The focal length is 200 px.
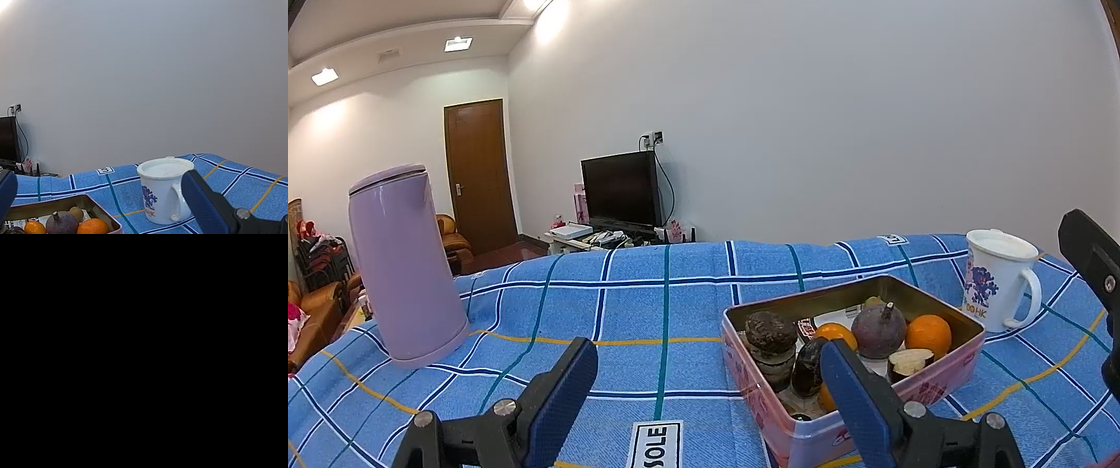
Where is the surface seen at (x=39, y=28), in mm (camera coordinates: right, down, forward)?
(-910, -820, 1497)

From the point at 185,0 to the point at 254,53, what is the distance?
1.774 feet

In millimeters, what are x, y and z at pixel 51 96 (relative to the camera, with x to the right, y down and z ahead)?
(-755, -172, 1501)

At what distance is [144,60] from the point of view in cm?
125.0

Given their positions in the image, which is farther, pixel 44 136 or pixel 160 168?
pixel 44 136

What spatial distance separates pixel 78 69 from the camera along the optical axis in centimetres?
140.6

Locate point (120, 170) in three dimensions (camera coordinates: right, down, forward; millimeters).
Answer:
(-52, 124, 443)

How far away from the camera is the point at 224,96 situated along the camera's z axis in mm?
1112

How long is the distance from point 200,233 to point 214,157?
23.6 centimetres

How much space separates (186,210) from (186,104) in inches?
37.54

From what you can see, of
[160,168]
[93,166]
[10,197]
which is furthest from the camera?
[93,166]

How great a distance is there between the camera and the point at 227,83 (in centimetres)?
109.8

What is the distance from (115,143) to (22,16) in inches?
62.77

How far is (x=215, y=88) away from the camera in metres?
1.126

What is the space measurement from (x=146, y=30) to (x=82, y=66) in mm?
546

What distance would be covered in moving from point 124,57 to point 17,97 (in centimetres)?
117.0

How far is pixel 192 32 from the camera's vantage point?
1.129 metres

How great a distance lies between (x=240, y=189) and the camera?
330 millimetres

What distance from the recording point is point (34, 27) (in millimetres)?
1518

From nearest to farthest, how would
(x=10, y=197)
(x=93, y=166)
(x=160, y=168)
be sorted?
1. (x=10, y=197)
2. (x=160, y=168)
3. (x=93, y=166)

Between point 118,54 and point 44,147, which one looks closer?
point 118,54

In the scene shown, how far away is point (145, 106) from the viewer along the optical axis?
4.180 feet

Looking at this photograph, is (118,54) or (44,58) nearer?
(118,54)
